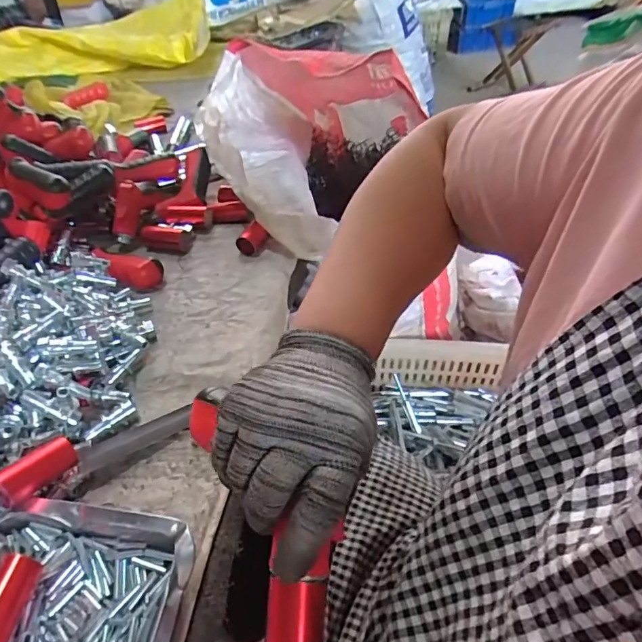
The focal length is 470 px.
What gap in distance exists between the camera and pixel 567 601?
171mm

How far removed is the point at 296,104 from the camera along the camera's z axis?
93.0 cm

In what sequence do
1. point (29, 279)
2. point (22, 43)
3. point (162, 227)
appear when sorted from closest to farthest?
point (29, 279) → point (162, 227) → point (22, 43)

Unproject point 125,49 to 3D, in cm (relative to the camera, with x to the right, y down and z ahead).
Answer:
(-57.9, -79.7, 139.5)

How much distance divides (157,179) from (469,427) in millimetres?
735

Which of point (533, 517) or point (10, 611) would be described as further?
point (10, 611)

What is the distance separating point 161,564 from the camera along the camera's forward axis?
1.052 ft

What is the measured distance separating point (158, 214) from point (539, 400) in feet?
2.033

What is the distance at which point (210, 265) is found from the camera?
2.040 ft

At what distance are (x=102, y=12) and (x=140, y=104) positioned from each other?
1131mm

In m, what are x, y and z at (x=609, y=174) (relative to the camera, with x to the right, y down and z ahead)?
(0.133, -0.067, 0.238)

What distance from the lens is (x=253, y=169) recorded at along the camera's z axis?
2.478 feet

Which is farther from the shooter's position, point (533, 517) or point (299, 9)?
point (299, 9)

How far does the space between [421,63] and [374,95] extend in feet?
5.254

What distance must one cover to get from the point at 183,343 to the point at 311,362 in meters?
0.285

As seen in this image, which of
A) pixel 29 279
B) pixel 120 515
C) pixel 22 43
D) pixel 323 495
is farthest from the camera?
pixel 22 43

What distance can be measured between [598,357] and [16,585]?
36.6 centimetres

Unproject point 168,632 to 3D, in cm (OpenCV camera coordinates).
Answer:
(-9.7, 19.8, 27.9)

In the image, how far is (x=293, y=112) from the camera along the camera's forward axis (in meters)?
0.953

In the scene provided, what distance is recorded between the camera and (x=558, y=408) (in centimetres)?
22.3

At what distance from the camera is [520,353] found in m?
0.281

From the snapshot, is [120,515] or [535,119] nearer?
[535,119]

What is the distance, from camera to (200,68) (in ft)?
4.617
